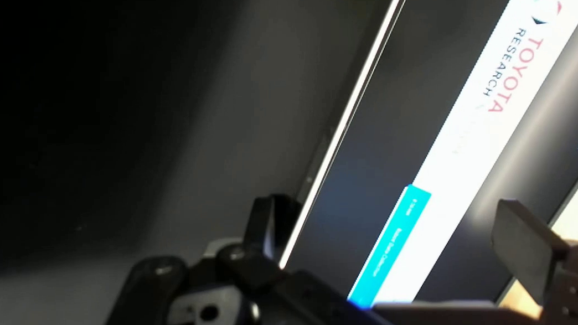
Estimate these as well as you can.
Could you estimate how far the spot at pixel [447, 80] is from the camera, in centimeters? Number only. 119.2
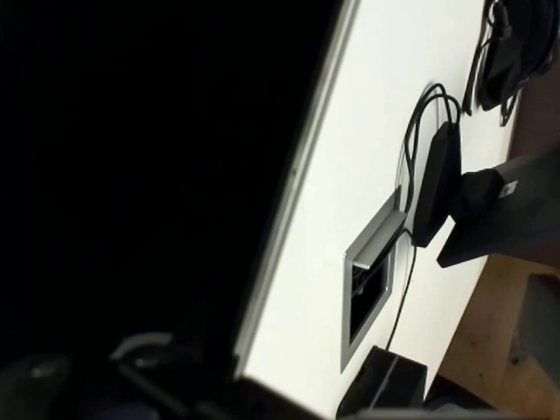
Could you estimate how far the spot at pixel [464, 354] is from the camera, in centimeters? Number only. 249.6
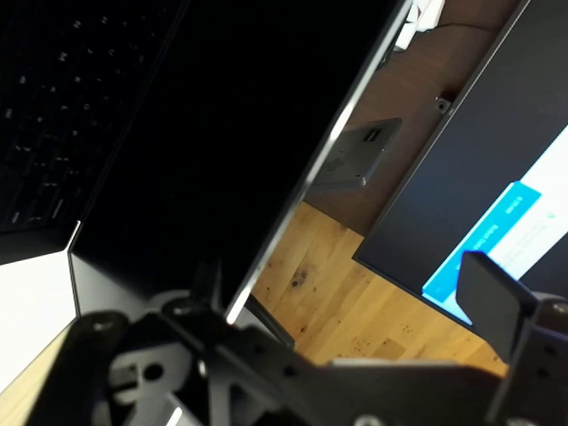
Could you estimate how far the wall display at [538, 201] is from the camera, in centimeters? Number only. 130.3
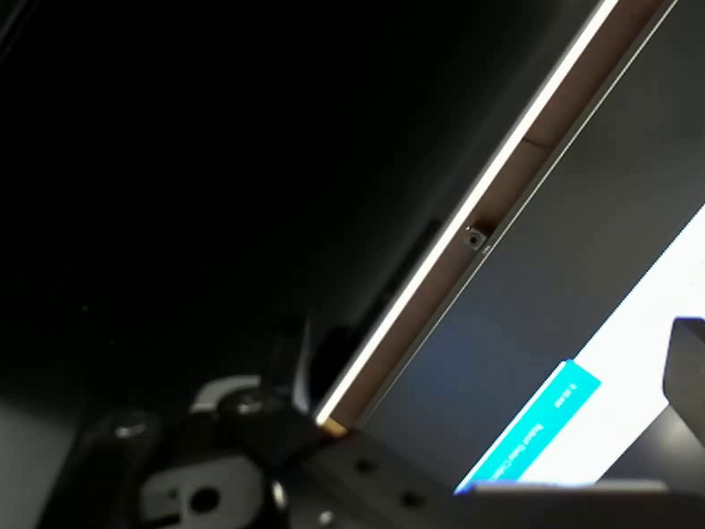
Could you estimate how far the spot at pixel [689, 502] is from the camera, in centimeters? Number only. 9.4
